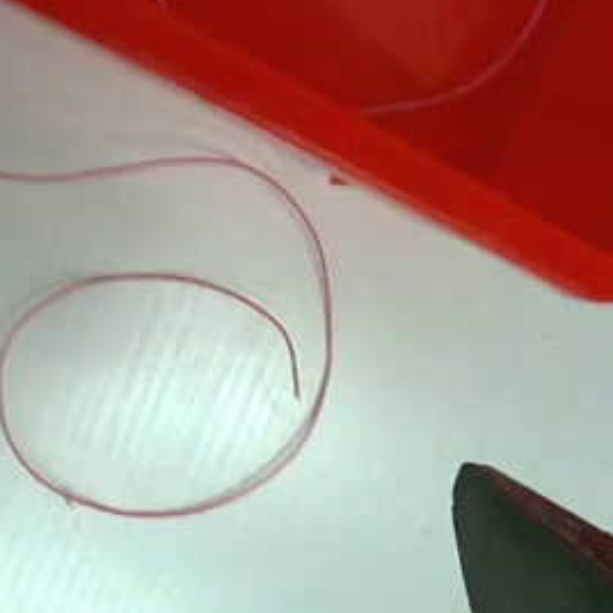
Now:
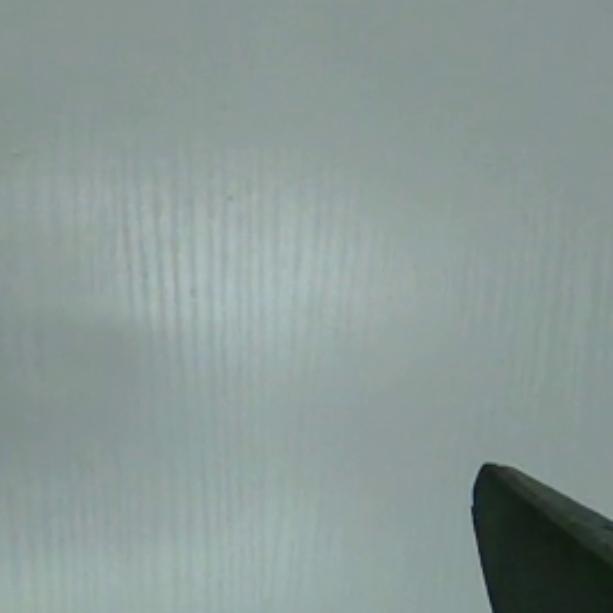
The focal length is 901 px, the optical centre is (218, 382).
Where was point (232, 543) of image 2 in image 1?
out of view
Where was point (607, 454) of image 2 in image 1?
out of view
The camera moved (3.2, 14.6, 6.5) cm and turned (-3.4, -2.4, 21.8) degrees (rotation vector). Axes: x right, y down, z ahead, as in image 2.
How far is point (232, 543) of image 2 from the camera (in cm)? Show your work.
Same point in image 1: out of view, so can't triangulate
Depth ≈ 27.7 cm
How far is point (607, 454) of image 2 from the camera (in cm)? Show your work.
Same point in image 1: out of view, so can't triangulate
Depth ≈ 31.1 cm
